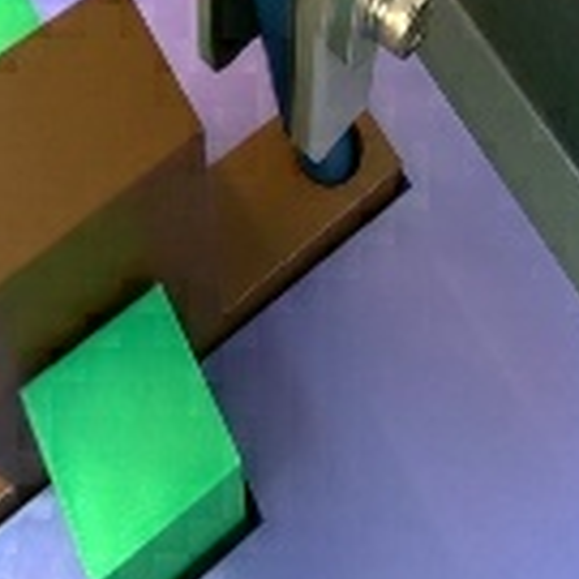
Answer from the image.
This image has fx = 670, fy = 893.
depth at point x=40, y=319 = 11.6 centimetres
point x=139, y=546-point x=478, y=19 closer to camera = Point x=139, y=546
viewer distance to point x=431, y=126 = 20.3 centimetres
point x=568, y=100 behind point x=366, y=396 (depth) = 7.6 centimetres
point x=568, y=100 to point x=139, y=546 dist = 21.1 centimetres
viewer distance to point x=49, y=139 = 10.8 centimetres
